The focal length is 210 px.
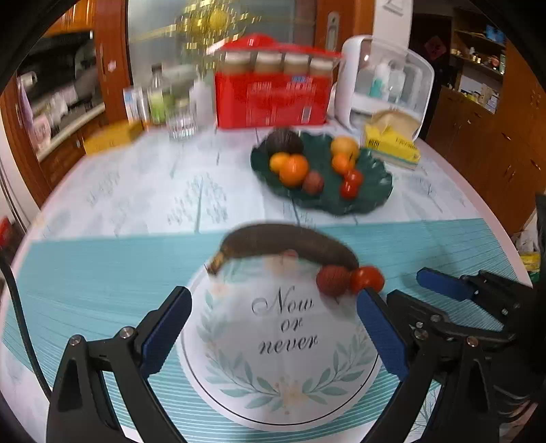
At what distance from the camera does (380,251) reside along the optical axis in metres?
0.237

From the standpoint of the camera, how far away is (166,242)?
0.764ft

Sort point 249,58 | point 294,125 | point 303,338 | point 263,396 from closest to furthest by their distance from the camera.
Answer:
1. point 263,396
2. point 303,338
3. point 249,58
4. point 294,125

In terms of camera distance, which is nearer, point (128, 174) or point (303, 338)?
point (303, 338)

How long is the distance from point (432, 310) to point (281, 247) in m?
0.150

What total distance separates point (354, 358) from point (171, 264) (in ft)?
0.694

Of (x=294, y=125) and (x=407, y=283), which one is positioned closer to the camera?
(x=407, y=283)

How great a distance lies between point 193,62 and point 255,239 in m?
0.641

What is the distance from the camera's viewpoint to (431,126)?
5.143 ft

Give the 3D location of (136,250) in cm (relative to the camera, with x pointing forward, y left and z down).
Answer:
(22.1, 17.1, 3.4)

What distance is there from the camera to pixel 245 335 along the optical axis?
0.165 m

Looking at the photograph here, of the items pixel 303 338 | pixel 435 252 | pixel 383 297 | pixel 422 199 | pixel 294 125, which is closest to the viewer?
pixel 303 338

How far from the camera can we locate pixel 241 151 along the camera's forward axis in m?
0.396

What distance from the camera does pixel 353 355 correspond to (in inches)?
5.96

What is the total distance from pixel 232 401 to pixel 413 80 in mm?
738

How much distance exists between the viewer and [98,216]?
25.8 cm

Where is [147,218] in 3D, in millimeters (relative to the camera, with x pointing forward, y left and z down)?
(259, 176, -5)

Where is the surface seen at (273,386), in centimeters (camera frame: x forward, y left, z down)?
(13.3, -0.1, 13.5)

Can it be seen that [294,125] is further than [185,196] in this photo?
Yes

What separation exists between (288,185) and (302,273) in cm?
13.3

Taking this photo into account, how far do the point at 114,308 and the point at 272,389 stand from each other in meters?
0.180

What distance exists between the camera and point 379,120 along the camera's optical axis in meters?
0.383

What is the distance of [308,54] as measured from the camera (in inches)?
14.82
